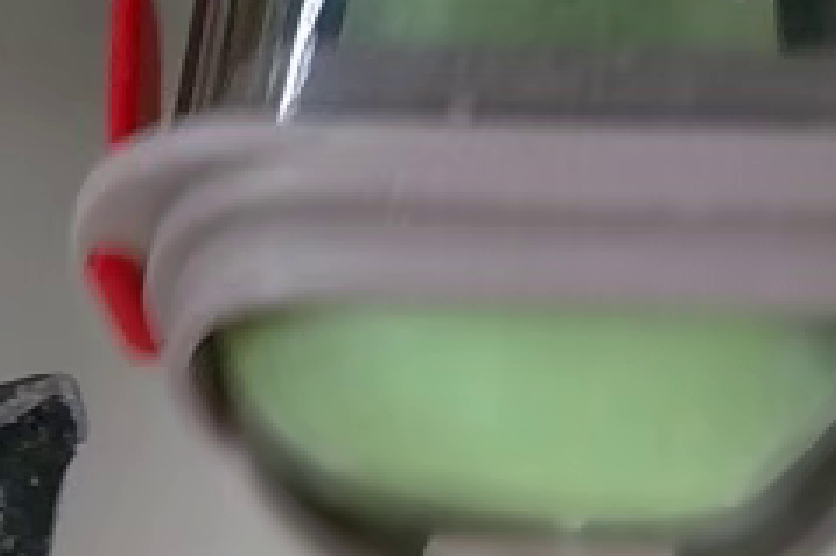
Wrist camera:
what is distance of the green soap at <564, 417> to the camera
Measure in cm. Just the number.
9
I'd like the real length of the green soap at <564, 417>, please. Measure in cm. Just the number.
4
